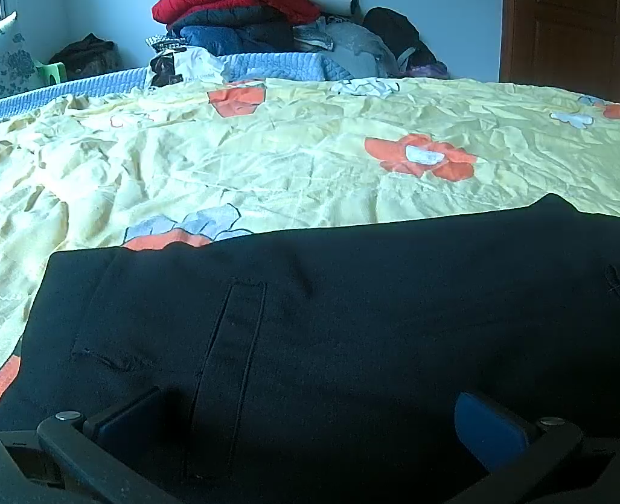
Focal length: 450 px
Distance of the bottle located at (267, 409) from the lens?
I don't see any bottle in this image.
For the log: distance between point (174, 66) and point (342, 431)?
It comes to 93 centimeters.
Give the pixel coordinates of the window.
No window in view, so I can't say.
